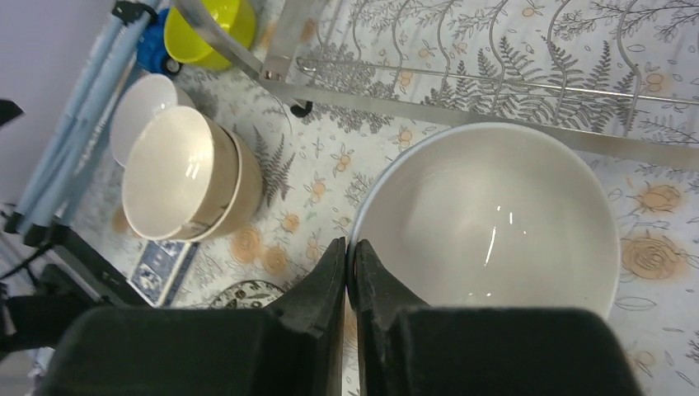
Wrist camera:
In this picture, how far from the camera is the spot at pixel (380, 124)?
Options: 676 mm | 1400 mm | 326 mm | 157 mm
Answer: 326 mm
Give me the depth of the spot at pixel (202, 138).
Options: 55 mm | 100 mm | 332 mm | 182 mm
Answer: 332 mm
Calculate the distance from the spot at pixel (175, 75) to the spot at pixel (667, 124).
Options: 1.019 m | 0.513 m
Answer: 0.513 m
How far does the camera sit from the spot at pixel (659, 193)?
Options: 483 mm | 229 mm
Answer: 229 mm
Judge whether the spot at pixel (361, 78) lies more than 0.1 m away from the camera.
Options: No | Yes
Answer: Yes
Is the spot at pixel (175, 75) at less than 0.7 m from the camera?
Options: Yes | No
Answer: Yes
